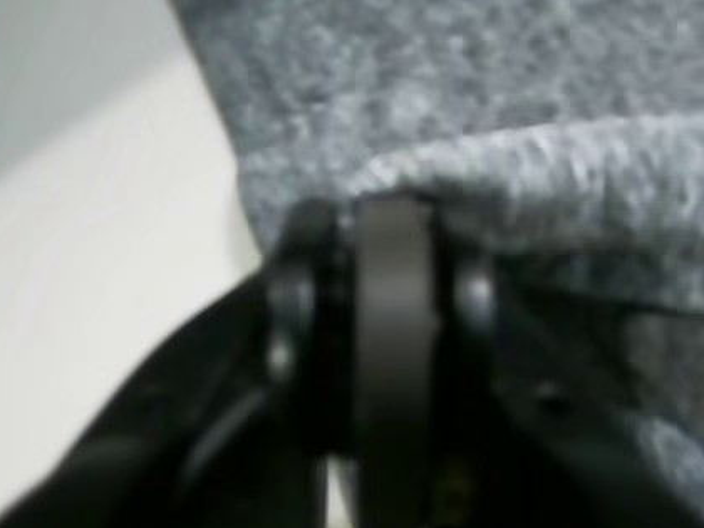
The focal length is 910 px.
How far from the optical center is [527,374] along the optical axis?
90mm

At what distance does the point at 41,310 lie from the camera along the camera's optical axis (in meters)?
0.256

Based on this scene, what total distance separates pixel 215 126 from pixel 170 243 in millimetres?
34

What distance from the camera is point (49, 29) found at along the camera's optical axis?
0.969 feet

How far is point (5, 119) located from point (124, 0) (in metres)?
0.054

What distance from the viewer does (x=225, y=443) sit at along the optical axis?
0.286ft

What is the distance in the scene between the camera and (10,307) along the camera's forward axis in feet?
0.862

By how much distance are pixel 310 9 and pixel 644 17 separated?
8.8 cm

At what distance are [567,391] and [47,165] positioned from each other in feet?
0.725

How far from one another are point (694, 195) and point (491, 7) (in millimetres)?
87

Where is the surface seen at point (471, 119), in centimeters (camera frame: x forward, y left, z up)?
(20.5, -2.7, 3.2)

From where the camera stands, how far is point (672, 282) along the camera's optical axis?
14.9cm

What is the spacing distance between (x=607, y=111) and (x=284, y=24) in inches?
3.71

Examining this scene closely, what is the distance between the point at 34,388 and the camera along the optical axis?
0.248 m

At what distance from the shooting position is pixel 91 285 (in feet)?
0.818

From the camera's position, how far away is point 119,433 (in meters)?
0.082

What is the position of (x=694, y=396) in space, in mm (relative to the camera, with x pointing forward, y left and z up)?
(151, -58, -22)

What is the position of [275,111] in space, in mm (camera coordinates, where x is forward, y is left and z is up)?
(235, 19, 38)
